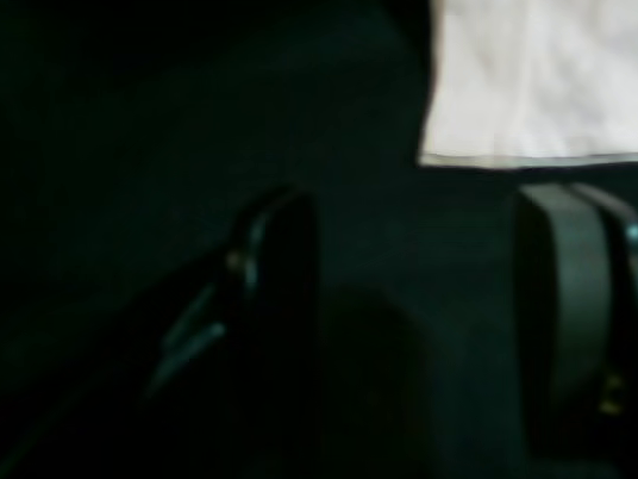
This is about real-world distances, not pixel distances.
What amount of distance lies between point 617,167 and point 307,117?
0.090 m

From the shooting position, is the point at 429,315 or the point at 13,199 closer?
the point at 429,315

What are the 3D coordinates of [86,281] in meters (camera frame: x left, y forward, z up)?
(0.069, 0.212, -0.013)

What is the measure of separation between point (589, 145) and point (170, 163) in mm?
127

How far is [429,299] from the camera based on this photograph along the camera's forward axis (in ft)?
0.511

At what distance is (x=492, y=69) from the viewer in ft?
0.540

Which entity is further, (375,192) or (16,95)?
(16,95)

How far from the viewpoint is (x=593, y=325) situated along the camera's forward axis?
80 mm

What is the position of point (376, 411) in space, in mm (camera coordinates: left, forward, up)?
(-14, 154, -41)

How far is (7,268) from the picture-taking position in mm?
229

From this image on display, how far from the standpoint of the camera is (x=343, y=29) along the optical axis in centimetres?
19.7

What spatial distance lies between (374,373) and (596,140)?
7.8 cm

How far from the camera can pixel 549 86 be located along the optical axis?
156 millimetres

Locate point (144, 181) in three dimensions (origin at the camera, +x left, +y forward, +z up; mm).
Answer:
(53, 215, 18)

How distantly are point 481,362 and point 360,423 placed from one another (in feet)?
0.109

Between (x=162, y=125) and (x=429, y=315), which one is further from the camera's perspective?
(x=162, y=125)

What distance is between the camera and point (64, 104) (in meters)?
0.237

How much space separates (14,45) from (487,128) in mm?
169

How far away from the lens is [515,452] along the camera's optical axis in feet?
0.443

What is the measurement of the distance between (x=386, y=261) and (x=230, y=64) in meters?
0.089

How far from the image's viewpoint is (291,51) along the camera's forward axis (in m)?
0.204
